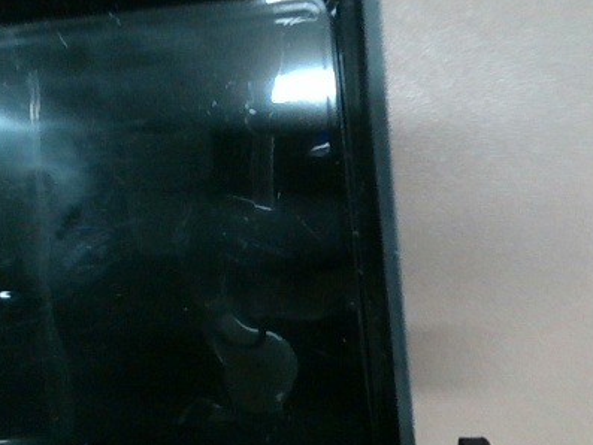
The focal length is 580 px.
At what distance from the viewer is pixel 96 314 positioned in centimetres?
25.3

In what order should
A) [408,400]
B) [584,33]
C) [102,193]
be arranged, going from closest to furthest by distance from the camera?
1. [408,400]
2. [584,33]
3. [102,193]

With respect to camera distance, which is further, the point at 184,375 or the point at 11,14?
the point at 184,375

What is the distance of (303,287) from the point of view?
0.243 metres

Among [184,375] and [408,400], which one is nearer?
[408,400]

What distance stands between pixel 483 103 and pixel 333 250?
83 mm

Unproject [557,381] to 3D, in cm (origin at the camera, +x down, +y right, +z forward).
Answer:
(6.8, 11.2, 24.0)

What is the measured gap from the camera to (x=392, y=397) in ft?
0.520

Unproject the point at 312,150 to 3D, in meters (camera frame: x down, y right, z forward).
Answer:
(-0.029, 0.007, 0.233)

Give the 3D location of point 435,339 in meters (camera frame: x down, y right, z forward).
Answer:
(0.050, 0.059, 0.241)

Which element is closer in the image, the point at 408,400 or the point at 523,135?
the point at 408,400

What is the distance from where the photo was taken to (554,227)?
9.04 inches

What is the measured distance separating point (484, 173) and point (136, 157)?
0.141 metres

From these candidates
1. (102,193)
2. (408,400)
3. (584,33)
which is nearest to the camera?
(408,400)

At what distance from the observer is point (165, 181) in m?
0.240

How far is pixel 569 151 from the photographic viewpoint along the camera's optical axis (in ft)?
0.736

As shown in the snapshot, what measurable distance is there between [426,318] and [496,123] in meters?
0.085

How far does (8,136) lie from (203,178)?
0.082 metres

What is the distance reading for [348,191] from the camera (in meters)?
0.234

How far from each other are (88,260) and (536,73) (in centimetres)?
19.8

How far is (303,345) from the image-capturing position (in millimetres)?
247

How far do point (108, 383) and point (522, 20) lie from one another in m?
0.229

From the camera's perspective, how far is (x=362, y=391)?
24.8 centimetres
